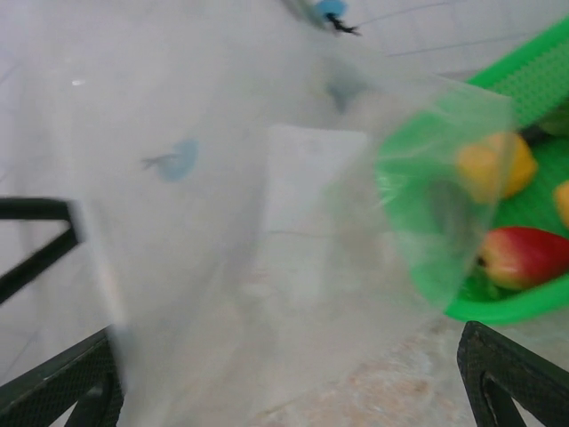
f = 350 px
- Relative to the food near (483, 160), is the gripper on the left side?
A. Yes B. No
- A.
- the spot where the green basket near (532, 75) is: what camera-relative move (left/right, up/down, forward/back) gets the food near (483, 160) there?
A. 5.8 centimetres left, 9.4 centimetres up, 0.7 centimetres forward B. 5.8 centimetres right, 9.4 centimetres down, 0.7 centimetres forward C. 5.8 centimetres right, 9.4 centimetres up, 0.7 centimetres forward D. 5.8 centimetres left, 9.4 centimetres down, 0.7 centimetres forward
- C.
